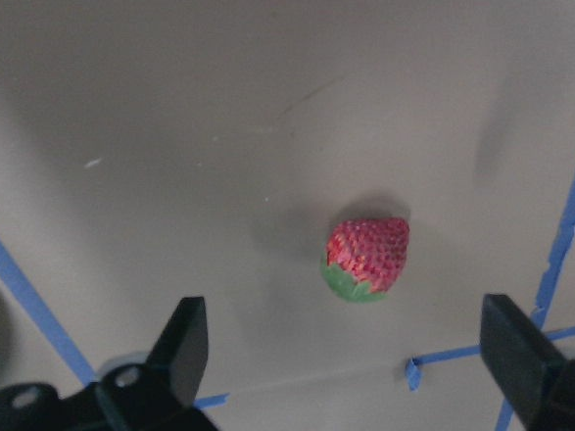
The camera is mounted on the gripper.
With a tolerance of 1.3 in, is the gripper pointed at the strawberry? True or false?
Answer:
True
